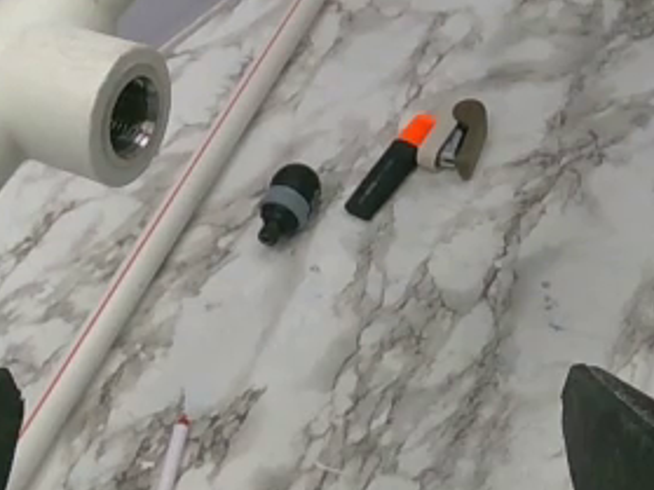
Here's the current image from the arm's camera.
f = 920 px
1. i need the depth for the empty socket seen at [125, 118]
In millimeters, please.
Around 246 mm.
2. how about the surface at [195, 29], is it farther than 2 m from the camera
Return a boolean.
False
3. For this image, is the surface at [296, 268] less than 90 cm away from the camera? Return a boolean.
True
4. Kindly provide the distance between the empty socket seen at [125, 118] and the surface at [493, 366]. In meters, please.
Just about 0.413 m.
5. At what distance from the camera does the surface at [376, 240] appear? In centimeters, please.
68.9 cm, roughly.
